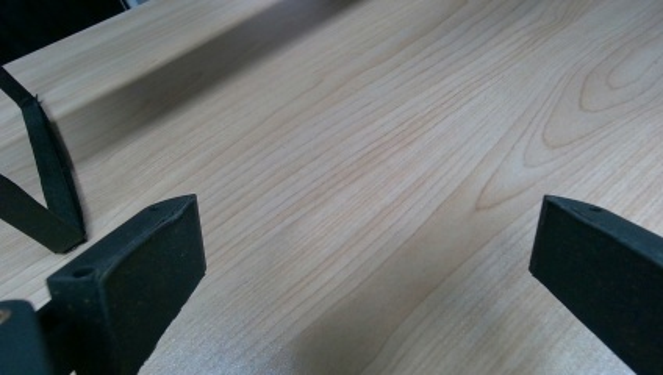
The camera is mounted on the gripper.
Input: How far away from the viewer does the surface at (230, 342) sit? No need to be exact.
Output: About 12 cm.
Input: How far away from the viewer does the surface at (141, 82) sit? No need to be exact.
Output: About 29 cm.
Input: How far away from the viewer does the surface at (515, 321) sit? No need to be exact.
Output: About 11 cm.
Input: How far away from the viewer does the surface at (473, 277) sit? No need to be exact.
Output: About 12 cm.
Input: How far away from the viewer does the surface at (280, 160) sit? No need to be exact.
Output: About 18 cm.
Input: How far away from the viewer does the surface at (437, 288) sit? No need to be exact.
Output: About 12 cm.
